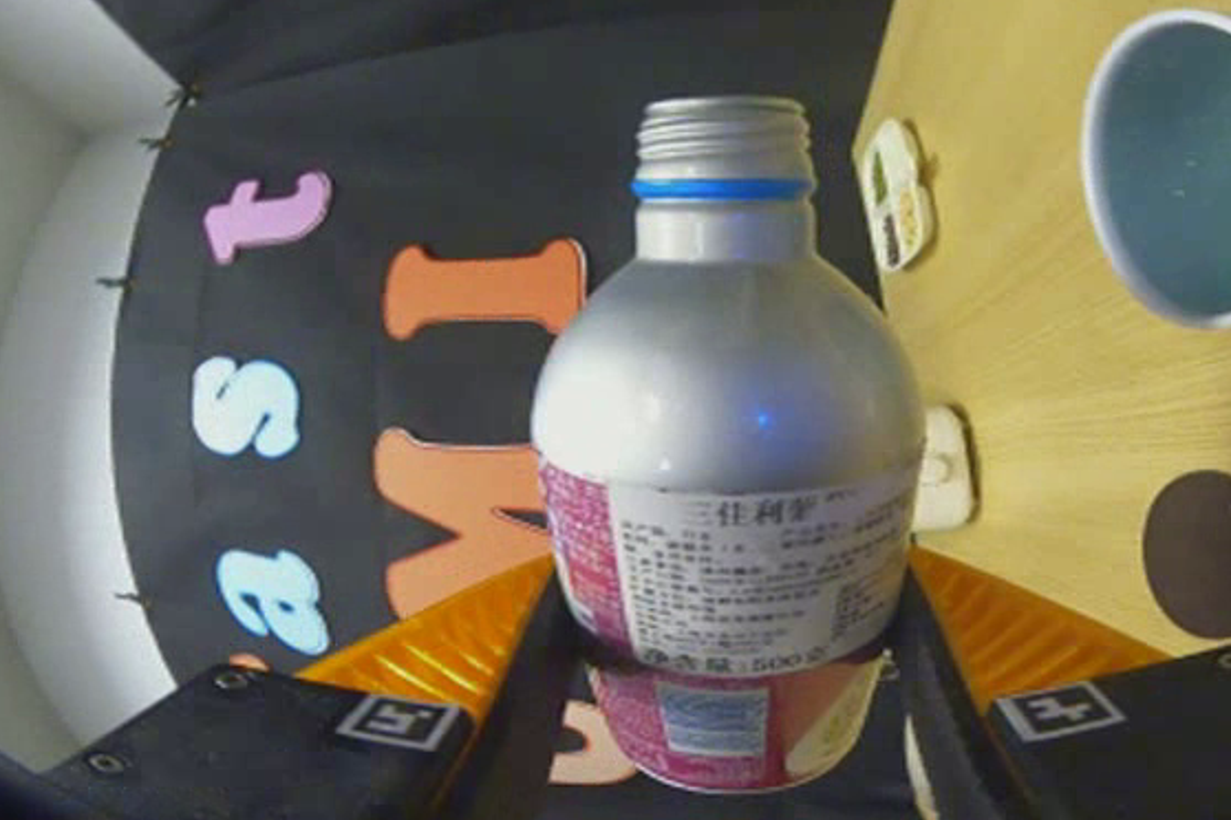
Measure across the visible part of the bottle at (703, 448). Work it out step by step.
Actual size ≈ 5.8 cm
Endpoints: (541, 477), (921, 411)
Size in the image = √((921 - 541)² + (477 - 411)²) = 386 px
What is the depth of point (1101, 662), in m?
0.083
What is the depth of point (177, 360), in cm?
98.2
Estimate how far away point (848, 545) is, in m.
0.099
